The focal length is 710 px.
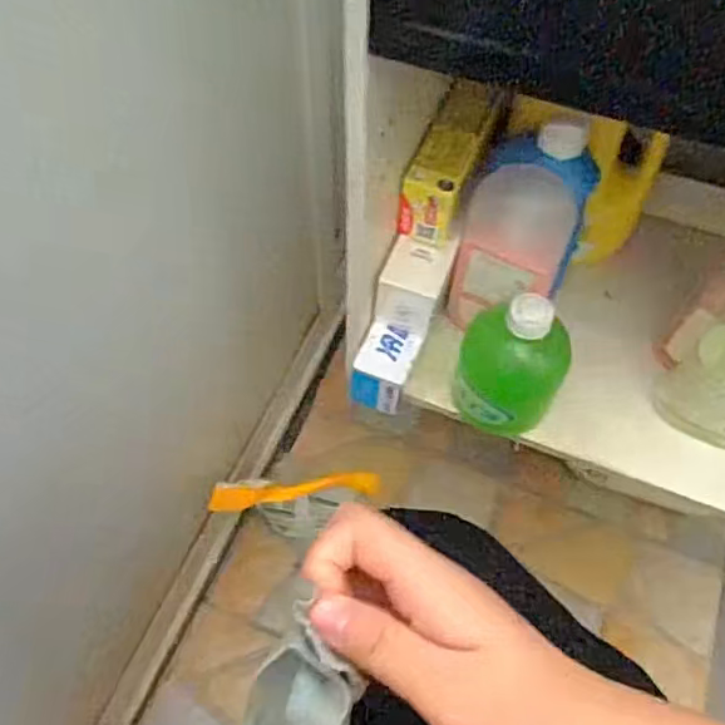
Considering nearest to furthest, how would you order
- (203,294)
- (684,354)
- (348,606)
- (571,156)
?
(348,606) < (571,156) < (684,354) < (203,294)

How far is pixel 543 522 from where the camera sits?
37.26 inches

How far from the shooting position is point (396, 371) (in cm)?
54.9

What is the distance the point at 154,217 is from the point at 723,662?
2.710 feet

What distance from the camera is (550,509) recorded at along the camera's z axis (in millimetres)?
947

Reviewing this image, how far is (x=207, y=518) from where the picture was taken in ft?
2.621

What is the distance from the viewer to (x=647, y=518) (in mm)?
900

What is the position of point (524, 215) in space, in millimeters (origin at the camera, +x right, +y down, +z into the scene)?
(120, -109, 522)

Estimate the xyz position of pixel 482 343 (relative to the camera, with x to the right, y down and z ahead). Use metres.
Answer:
(0.089, -0.014, 0.528)

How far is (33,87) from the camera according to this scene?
514mm

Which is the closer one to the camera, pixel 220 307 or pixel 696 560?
pixel 220 307

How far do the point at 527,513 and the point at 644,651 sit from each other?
0.214 metres

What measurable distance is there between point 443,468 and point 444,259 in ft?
1.625

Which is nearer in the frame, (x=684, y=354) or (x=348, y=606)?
(x=348, y=606)

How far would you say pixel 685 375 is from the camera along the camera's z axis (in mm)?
565

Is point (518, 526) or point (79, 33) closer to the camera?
point (79, 33)

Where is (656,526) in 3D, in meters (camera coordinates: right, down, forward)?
(0.372, 0.207, 0.896)

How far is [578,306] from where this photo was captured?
68.4 centimetres

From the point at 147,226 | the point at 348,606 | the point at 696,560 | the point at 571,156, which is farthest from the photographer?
the point at 696,560

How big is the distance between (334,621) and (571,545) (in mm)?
757

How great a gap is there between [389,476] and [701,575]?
0.408 metres

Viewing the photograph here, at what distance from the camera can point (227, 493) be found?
0.712 metres

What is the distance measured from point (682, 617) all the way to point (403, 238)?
0.639 metres
